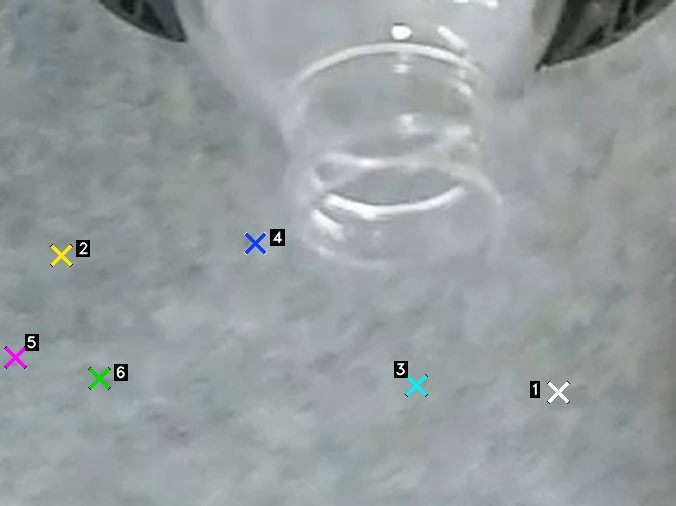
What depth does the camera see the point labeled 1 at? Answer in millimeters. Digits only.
280
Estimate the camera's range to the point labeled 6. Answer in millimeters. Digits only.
280
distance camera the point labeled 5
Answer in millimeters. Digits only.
277
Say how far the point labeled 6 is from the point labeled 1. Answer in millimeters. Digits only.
121
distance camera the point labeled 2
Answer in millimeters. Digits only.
266
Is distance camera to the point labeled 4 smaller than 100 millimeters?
No
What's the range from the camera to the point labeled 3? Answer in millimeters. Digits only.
279
